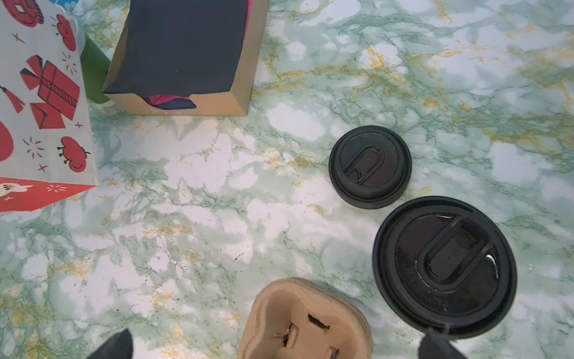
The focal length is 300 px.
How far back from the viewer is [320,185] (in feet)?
1.19

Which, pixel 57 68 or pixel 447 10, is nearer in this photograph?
pixel 57 68

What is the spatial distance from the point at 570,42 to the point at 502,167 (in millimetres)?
166

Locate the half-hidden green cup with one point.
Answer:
(94, 66)

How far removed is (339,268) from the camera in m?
0.33

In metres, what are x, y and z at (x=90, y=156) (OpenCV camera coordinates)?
(-0.219, -0.024, 0.318)

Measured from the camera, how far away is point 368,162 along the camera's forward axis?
33.3 cm

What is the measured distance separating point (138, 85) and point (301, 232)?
0.29 meters

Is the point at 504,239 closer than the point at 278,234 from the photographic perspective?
Yes

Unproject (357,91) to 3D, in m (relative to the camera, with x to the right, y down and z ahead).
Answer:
(0.090, -0.105, 0.392)

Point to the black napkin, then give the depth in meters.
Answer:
(187, 34), 0.414 meters

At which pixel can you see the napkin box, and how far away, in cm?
(238,99), 38.7 cm

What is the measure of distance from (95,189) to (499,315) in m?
0.48

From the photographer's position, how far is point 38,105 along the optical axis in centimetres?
27.5

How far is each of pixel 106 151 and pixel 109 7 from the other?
0.941 ft

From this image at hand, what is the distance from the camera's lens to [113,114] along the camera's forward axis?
0.46 metres

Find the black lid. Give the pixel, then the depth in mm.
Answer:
(444,265), 202 mm

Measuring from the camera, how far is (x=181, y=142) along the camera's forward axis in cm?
42.0

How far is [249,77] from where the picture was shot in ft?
1.36

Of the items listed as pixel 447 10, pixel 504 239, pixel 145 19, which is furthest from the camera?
pixel 145 19

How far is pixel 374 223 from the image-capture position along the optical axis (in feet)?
1.11
